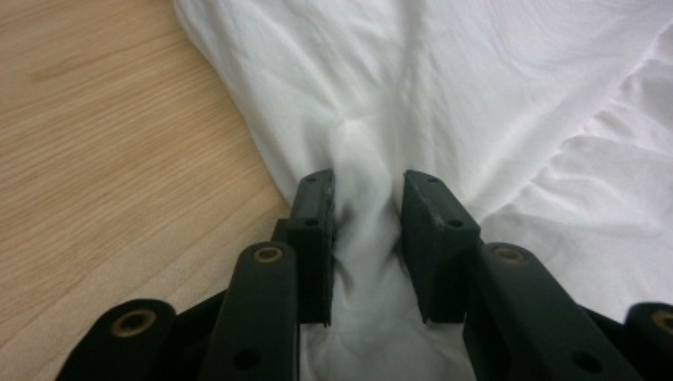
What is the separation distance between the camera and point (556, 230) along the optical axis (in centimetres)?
10.2

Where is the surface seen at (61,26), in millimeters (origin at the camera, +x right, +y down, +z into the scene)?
(-126, -75, 157)

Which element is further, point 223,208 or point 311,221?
point 223,208

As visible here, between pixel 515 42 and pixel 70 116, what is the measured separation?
18.6cm

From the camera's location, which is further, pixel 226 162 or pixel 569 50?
pixel 569 50

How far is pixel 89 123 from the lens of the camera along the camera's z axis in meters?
0.132

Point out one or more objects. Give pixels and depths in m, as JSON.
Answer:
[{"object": "white cloth", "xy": [365, 199], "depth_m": 0.100}]

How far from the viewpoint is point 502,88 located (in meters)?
0.131

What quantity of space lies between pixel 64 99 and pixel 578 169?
0.194m

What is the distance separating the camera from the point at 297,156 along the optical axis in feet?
0.347

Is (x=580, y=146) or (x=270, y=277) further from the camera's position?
(x=580, y=146)

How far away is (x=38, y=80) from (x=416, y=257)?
16.5 cm

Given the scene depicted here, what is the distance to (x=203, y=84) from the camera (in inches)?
5.60

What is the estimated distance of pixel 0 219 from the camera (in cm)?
11.3

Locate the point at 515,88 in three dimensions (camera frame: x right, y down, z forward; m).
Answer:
(0.069, -0.040, 0.133)

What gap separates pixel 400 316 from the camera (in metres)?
0.086

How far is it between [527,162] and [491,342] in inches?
2.89

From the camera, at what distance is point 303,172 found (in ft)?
0.339
